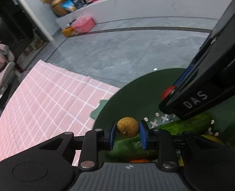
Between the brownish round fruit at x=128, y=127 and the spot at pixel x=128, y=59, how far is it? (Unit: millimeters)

981

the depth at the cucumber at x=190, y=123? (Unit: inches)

6.5

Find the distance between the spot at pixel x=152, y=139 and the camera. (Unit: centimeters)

10.6

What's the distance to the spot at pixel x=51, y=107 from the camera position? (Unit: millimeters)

396

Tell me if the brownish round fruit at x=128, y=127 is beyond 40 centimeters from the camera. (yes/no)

No.

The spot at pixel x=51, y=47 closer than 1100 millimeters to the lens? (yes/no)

No.

